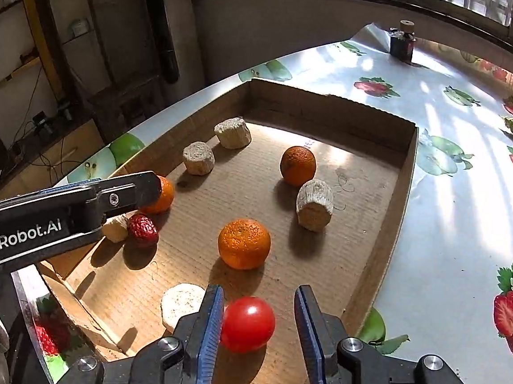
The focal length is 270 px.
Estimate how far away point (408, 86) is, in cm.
37.7
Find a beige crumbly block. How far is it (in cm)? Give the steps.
Location: (234, 135)
Edges: (219, 141), (247, 127)
Apparent size = sqrt((247 - 219)^2 + (141 - 127)^2) = 31 px
Physical size ≈ 3.1 cm
Depth = focal length * physical size / apparent size = 270 * 3.1 / 31 = 27.0 cm
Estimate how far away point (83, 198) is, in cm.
7.5
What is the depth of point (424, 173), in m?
0.24
